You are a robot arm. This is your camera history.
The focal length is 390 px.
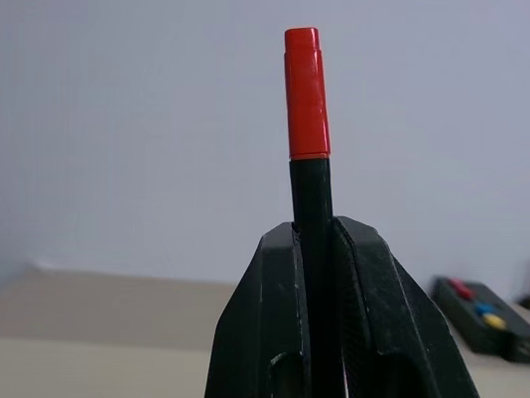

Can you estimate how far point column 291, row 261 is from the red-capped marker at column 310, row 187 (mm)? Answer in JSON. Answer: {"answer_mm": 26}
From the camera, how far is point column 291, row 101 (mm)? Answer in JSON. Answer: {"answer_mm": 102}
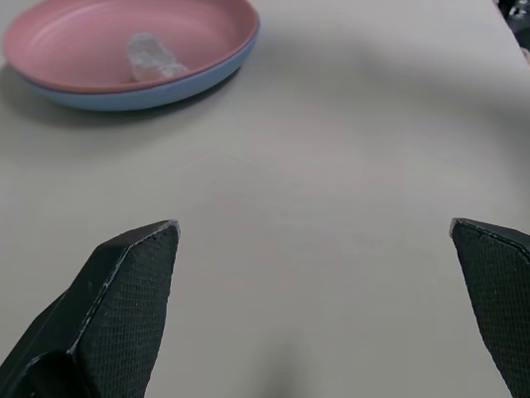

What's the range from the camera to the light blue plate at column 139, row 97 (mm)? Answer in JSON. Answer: {"answer_mm": 255}
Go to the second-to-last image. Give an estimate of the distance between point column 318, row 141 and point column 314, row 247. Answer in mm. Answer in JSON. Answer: {"answer_mm": 27}
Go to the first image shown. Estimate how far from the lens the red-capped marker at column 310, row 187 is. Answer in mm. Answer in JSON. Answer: {"answer_mm": 97}
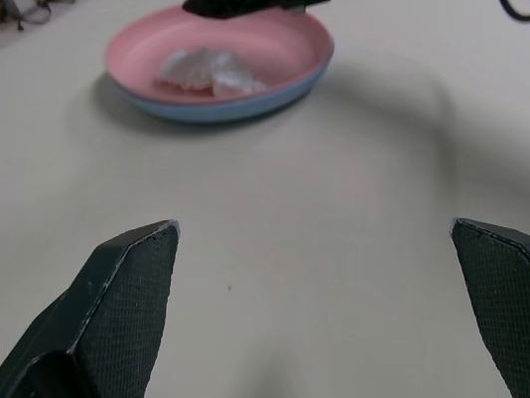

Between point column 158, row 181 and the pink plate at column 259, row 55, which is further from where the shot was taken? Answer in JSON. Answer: {"answer": "pink plate at column 259, row 55"}
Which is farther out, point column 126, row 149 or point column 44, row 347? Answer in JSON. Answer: {"answer": "point column 126, row 149"}
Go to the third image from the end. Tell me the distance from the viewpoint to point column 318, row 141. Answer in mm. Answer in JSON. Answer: {"answer_mm": 98}
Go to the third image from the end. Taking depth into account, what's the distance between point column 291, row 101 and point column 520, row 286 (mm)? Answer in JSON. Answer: {"answer_mm": 757}
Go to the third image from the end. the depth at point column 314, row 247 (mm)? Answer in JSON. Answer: {"answer_mm": 94}
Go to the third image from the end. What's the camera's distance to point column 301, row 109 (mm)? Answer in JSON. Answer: {"answer_mm": 100}
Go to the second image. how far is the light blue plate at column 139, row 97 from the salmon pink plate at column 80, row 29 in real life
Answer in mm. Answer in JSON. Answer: {"answer_mm": 155}
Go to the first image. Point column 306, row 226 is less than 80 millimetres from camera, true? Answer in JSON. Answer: {"answer": false}
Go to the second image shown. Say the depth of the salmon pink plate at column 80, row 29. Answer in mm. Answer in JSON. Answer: {"answer_mm": 353}
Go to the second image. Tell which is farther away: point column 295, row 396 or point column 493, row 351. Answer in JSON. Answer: {"answer": "point column 295, row 396"}
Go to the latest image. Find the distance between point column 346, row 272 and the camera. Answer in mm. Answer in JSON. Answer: {"answer_mm": 191}
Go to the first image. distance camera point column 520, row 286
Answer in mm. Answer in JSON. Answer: {"answer_mm": 680}
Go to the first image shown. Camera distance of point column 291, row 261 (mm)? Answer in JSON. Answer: {"answer_mm": 76}
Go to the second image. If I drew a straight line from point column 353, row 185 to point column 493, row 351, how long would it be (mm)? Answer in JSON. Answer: {"answer_mm": 140}
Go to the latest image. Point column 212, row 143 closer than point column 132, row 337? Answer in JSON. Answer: {"answer": false}
